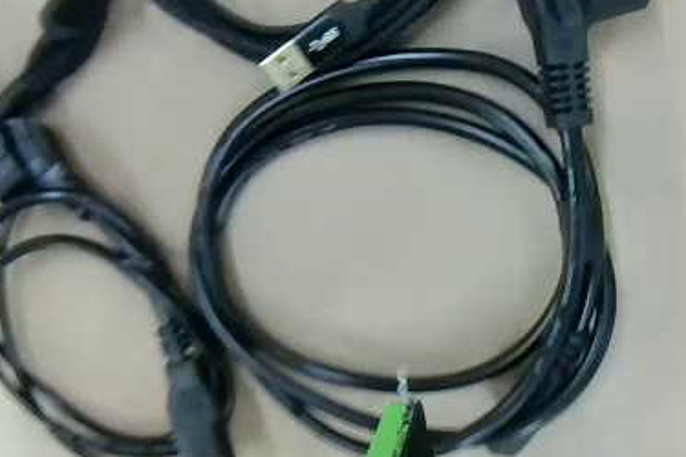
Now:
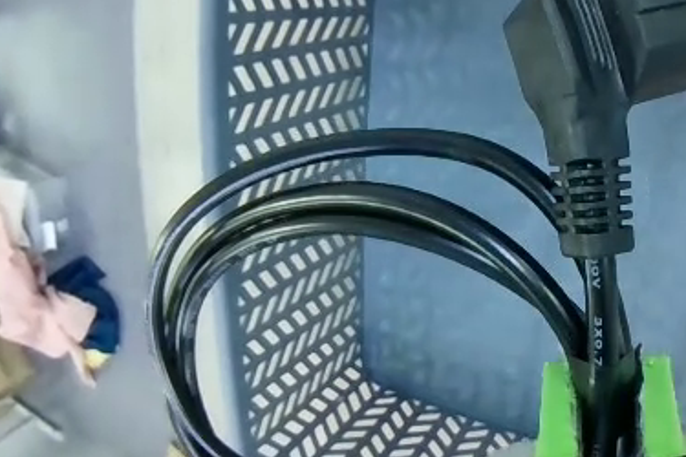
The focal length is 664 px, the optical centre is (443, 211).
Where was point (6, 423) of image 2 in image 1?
out of view
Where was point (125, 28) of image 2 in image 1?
hidden
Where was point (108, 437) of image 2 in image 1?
out of view
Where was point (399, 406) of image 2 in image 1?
out of view
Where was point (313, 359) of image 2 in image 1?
out of view
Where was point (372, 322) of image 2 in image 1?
out of view
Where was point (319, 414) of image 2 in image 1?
out of view
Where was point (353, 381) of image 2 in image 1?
out of view
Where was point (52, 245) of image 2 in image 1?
out of view
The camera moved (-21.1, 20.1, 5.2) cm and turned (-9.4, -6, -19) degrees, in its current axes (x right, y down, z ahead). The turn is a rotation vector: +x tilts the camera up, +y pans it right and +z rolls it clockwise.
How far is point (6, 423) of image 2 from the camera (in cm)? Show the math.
In image 1: out of view, so can't triangulate
Depth by eye ~ 276.3 cm
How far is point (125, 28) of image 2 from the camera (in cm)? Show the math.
In image 1: hidden, so can't triangulate
Depth by eye ~ 171.6 cm
